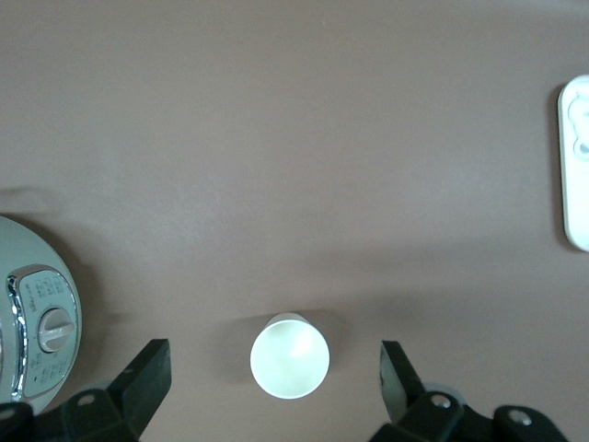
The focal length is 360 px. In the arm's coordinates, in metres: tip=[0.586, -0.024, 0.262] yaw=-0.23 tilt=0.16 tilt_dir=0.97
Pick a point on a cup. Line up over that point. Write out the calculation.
Cup: at (297, 375)
Going straight down, the gripper lands at: (276, 291)
Offset right in the image ≈ 0.020 m
Offset up in the image ≈ -0.076 m
Image right, in the arm's axes = (cos(yaw), sin(yaw)) = (cos(-0.23), sin(-0.23)) = (0.974, -0.228)
Image up, in the arm's axes = (-sin(yaw), cos(yaw)) = (0.228, 0.974)
Move = offset right · image right + offset up · image up = 0.020 · (0.974, -0.228) + (-0.076) · (0.228, 0.974) = (0.002, -0.079) m
Target = tip + move = (0.586, -0.024) + (0.002, -0.079) = (0.588, -0.103) m
Length of the move = √(0.002² + (-0.079)²) = 0.079 m
Lined up already (within 0.02 m)? 0.079 ≥ 0.02, so no
